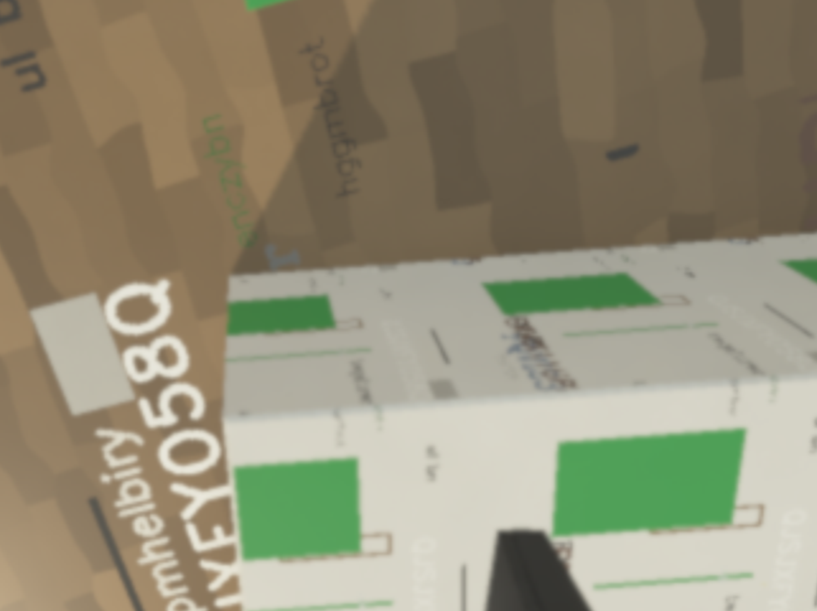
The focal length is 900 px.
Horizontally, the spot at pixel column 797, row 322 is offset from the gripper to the right.
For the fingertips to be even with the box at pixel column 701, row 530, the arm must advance 2 centimeters.
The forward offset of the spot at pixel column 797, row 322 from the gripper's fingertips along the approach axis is 4 centimeters.
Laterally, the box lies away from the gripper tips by 9 centimeters right.
